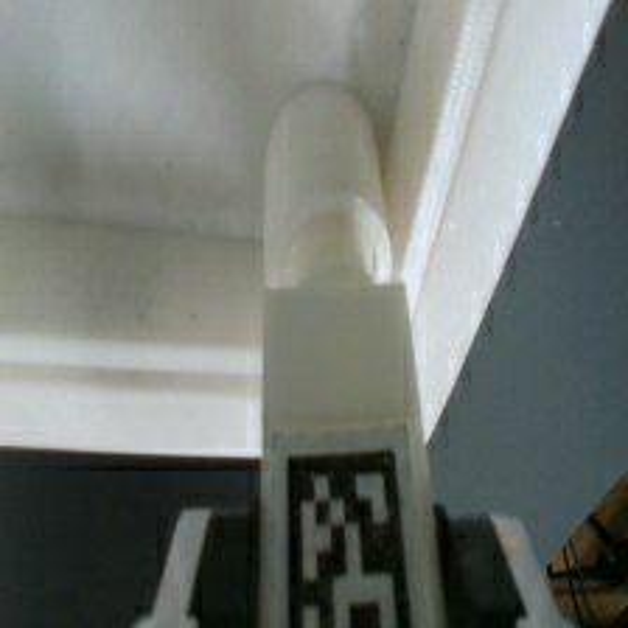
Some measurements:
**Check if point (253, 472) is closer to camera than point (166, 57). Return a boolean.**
False

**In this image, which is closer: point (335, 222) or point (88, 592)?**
Point (335, 222).

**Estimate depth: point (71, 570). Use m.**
0.241 m.

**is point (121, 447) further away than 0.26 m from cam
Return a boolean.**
False

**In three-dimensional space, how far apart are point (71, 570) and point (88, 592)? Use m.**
0.018 m.

